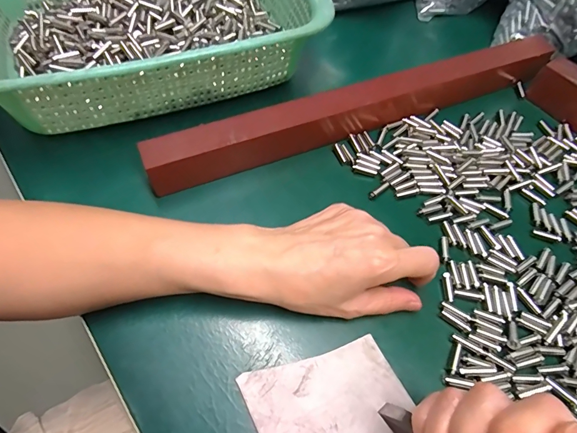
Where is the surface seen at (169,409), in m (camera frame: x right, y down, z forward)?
(-0.070, 0.114, 0.217)

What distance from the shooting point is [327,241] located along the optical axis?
0.743 feet

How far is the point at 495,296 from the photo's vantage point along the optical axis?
10.27 inches

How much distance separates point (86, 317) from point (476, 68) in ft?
1.225

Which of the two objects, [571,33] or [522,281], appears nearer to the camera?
[522,281]

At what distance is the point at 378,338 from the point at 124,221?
0.595 ft

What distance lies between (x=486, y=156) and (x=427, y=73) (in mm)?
90

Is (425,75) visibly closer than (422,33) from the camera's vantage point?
Yes

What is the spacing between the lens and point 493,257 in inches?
10.89

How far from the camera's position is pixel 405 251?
0.222m

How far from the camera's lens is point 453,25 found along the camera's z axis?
458 mm

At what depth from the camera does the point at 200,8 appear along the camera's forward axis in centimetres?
36.0

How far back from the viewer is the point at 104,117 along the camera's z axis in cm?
29.8

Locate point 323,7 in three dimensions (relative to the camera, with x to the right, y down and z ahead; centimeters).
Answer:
(2.9, -17.1, 30.2)

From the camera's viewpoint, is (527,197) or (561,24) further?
(561,24)

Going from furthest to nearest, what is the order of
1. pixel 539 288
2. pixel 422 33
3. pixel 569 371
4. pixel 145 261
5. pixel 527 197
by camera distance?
pixel 422 33 → pixel 527 197 → pixel 539 288 → pixel 569 371 → pixel 145 261

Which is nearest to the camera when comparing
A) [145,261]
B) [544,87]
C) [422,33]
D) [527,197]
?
[145,261]

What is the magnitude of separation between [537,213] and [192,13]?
356 millimetres

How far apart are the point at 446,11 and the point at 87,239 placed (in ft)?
1.513

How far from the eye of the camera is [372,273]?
0.709 ft

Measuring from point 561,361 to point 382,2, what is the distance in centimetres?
40.1

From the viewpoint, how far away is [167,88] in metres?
0.293

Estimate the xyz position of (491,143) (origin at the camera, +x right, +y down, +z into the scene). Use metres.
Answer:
(0.184, -0.066, 0.333)
